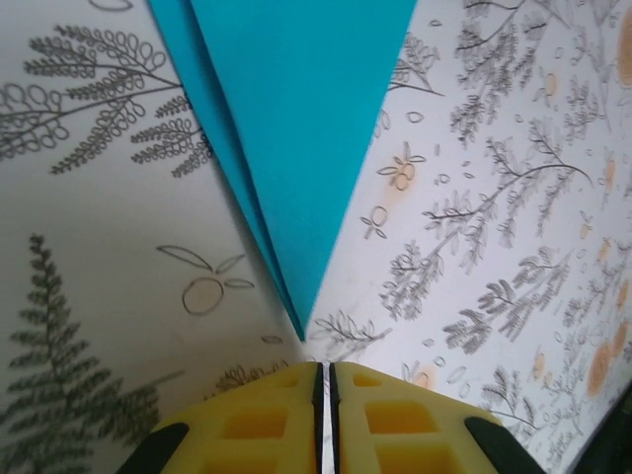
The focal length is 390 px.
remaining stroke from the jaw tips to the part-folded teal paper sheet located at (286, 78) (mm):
18
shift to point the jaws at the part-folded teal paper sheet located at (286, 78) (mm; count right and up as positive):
-9, 67
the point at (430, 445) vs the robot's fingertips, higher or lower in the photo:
lower
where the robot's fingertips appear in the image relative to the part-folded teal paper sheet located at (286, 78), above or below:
below
